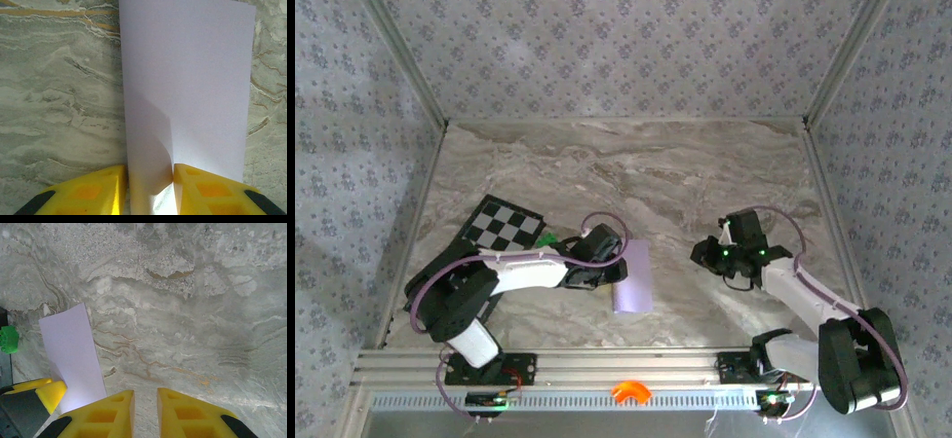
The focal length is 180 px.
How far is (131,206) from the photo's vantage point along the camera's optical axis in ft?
0.321

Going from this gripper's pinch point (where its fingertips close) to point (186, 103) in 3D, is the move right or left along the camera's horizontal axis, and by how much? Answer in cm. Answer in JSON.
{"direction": "right", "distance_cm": 2.2}

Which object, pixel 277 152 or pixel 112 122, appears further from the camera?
pixel 277 152

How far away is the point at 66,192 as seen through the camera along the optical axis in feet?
0.209

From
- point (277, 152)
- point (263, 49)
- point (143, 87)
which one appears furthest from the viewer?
point (277, 152)

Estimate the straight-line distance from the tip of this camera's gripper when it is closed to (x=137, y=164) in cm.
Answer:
0.7

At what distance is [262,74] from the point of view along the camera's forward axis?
12.7cm

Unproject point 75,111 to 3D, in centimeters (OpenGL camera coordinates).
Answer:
(-3.1, -0.2, -7.9)

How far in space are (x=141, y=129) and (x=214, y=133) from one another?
5.4 centimetres

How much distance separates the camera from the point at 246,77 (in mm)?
121

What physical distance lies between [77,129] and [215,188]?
0.065 metres

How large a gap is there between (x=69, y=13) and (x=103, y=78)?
30 mm

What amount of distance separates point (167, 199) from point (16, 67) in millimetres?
104

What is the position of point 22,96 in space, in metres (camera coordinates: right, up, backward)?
(-0.049, 0.005, -0.070)

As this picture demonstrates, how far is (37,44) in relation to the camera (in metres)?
0.069

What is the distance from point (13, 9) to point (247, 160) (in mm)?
165

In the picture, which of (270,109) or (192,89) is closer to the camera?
(192,89)

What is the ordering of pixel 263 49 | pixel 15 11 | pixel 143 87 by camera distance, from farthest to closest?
pixel 263 49 > pixel 143 87 > pixel 15 11

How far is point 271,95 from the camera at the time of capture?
0.442 feet

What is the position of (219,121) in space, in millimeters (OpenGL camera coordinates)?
(49, -9, -116)

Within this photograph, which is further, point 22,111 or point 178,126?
point 178,126

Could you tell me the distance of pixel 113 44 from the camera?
8.1 centimetres

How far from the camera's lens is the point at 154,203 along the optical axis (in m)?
0.099

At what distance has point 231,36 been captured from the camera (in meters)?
0.110

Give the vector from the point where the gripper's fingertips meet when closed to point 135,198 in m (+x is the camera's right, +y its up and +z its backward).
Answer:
(-0.007, -0.015, -0.003)

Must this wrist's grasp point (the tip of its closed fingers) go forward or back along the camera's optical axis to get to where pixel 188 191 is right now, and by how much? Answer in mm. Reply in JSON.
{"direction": "back", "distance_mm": 29}

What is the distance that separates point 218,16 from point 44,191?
0.123 metres
